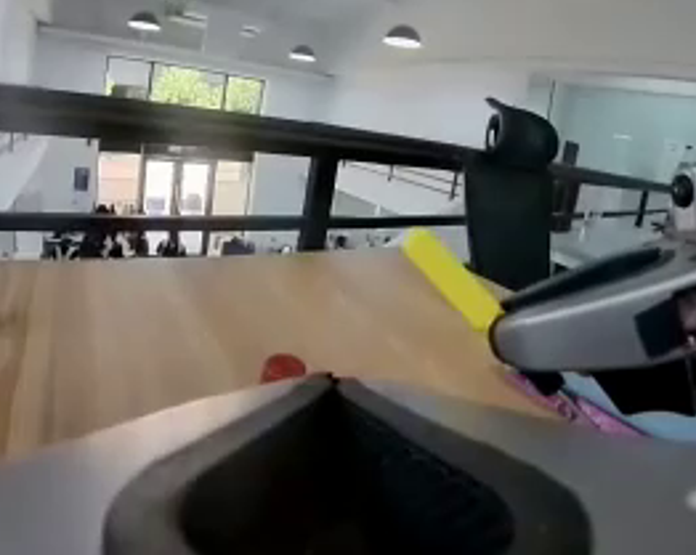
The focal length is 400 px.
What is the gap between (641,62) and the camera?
3.545m

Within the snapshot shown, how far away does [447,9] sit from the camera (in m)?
4.955

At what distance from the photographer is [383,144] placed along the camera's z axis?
979 millimetres

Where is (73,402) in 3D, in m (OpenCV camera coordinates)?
(-0.243, 0.124, 0.323)

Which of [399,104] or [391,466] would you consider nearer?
[391,466]

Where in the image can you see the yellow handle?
[447, 277]

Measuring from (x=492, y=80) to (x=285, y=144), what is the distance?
5.121 meters

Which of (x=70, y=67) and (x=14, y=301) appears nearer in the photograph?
(x=14, y=301)

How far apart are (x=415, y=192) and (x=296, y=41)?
306.8 centimetres

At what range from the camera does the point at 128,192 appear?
240.37 inches

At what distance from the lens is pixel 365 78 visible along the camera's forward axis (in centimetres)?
609.6

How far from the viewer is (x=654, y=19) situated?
3.267 m

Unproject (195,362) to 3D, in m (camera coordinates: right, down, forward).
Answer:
(-0.164, 0.097, 0.428)

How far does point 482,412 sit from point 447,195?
591.6cm

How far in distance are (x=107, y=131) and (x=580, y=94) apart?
6.441 metres

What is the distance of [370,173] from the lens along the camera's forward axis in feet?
20.512

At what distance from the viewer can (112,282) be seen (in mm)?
538

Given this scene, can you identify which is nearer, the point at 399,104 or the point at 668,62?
the point at 668,62
